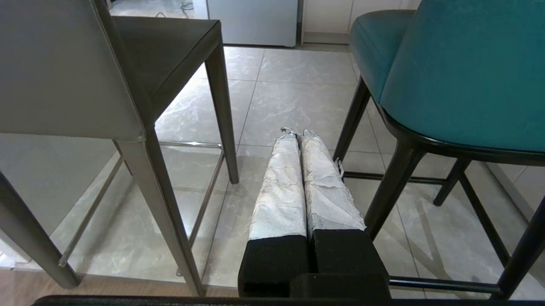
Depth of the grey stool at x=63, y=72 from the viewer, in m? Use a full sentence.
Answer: From the viewpoint of this photo, the grey stool at x=63, y=72 is 0.291 meters away.
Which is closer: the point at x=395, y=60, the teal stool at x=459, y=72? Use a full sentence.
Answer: Between the point at x=395, y=60 and the teal stool at x=459, y=72, the one more in the foreground is the teal stool at x=459, y=72.
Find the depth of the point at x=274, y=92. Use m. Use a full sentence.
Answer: By my estimate, the point at x=274, y=92 is 1.497 meters from the camera.
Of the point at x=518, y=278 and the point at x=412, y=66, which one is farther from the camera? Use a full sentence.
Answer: Of the point at x=412, y=66 and the point at x=518, y=278, the more remote from the camera is the point at x=518, y=278.
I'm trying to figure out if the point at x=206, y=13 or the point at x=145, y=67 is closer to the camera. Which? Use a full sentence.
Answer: In the depth comparison of the point at x=206, y=13 and the point at x=145, y=67, the closer one is the point at x=145, y=67.
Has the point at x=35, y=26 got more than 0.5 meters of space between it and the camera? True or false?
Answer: False.
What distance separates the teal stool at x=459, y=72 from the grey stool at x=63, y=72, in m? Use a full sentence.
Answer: The 3D distance between the teal stool at x=459, y=72 and the grey stool at x=63, y=72 comes to 0.412 meters.
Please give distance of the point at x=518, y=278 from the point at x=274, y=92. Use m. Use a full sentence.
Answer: The point at x=518, y=278 and the point at x=274, y=92 sit about 1.215 meters from each other.
